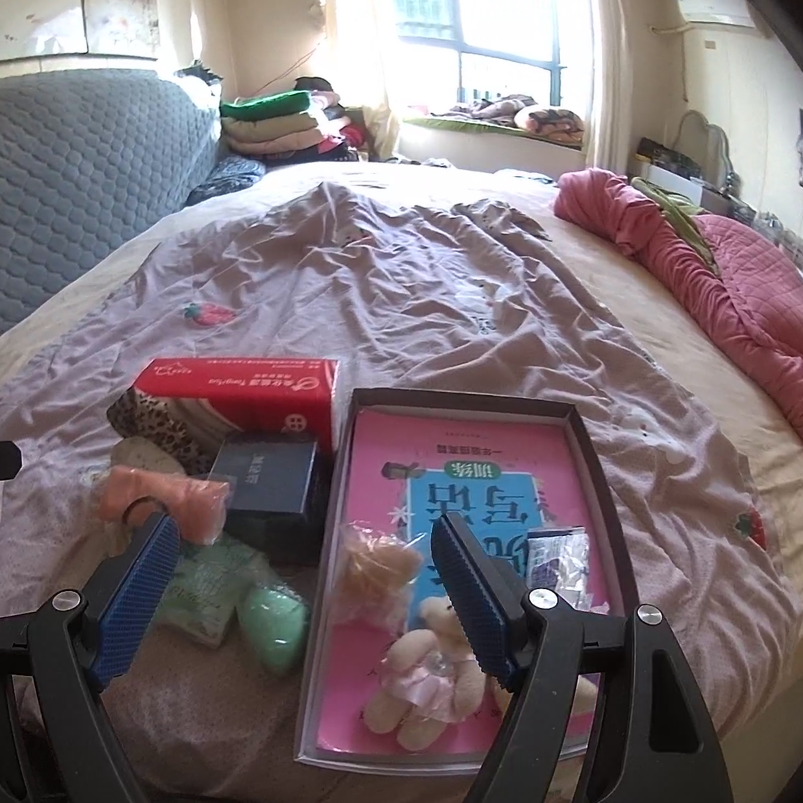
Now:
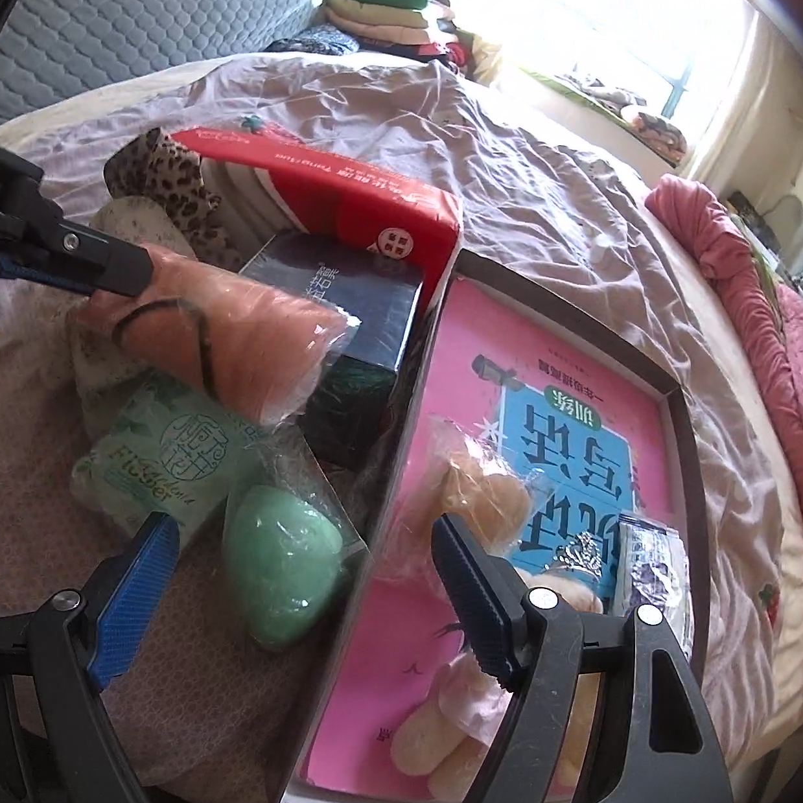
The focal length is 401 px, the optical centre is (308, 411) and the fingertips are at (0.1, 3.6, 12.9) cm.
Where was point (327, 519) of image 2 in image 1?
[291, 598]
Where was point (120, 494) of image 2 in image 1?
[179, 610]
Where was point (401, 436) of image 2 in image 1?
[323, 542]
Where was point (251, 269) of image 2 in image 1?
[217, 465]
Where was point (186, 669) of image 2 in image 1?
[239, 700]
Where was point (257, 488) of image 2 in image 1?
[249, 591]
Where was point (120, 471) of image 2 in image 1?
[176, 599]
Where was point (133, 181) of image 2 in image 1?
[129, 425]
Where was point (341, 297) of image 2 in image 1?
[270, 470]
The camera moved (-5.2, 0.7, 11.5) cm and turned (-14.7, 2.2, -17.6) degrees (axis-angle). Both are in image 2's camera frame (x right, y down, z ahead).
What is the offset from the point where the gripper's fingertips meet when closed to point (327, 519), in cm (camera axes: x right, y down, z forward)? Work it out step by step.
Same point in image 1: (291, 598)
Lens distortion: too large to triangulate
Depth ≈ 12.7 cm
Right of the camera = (x - centre x) · depth / focal length = (327 - 308) · 12.7 / 401 = 0.6 cm
Down from the camera = (y - centre y) · depth / focal length = (519 - 411) · 12.7 / 401 = 3.4 cm
From the fingertips = (right, down, depth) - fingertips = (0.6, 3.4, 12.7) - (0.1, 3.6, 12.9) = (0.5, -0.2, -0.2) cm
Between the fingers? yes
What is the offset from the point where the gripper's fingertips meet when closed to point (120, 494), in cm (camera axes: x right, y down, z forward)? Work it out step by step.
Same point in image 1: (179, 610)
Lens distortion: too large to triangulate
Depth ≈ 12.6 cm
Right of the camera ≈ -6.5 cm
Down from the camera ≈ 2.9 cm
From the fingertips = (right, down, depth) - fingertips = (-6.5, 2.9, 12.6) - (0.1, 3.6, 12.9) = (-6.6, -0.7, -0.3) cm
Between the fingers? no
